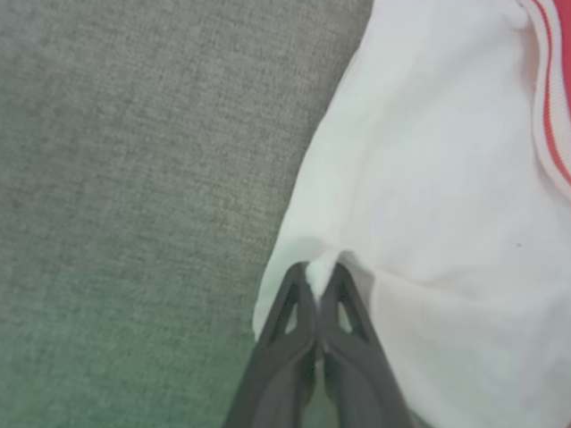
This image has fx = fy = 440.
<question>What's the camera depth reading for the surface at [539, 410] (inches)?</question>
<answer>The camera is separated from the surface at [539, 410] by 4.4 in.</answer>
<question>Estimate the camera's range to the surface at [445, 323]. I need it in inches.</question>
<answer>In this image, the depth of the surface at [445, 323] is roughly 4.3 in.</answer>
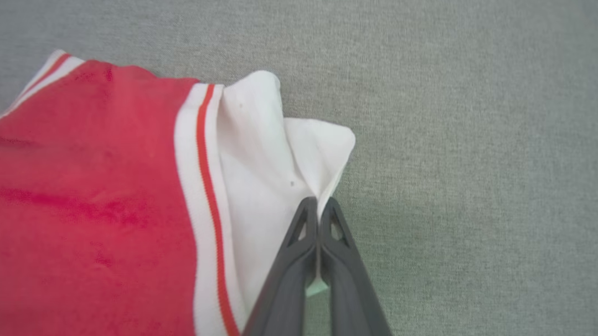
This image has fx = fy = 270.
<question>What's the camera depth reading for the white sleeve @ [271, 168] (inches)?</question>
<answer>The camera is separated from the white sleeve @ [271, 168] by 5.2 in.</answer>
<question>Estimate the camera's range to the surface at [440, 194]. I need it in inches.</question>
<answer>In this image, the depth of the surface at [440, 194] is roughly 6.0 in.</answer>
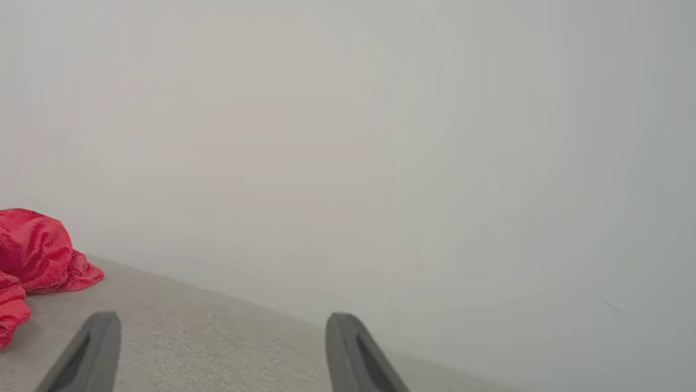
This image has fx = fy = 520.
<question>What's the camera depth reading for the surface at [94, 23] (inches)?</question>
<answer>The camera is separated from the surface at [94, 23] by 24.8 in.</answer>
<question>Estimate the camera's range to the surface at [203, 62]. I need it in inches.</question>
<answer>In this image, the depth of the surface at [203, 62] is roughly 23.6 in.</answer>
